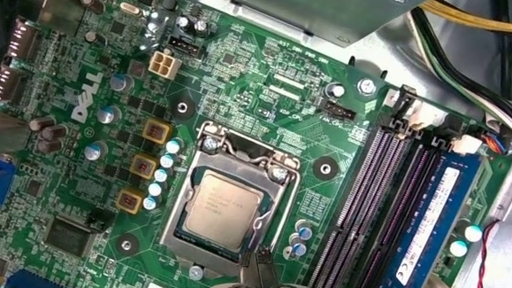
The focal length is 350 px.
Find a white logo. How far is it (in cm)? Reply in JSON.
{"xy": [88, 91], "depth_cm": 17.3}
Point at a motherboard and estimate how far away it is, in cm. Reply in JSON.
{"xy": [194, 140], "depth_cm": 17.2}
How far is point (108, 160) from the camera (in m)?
0.17
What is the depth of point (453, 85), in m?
0.16
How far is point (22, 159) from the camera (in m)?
0.18
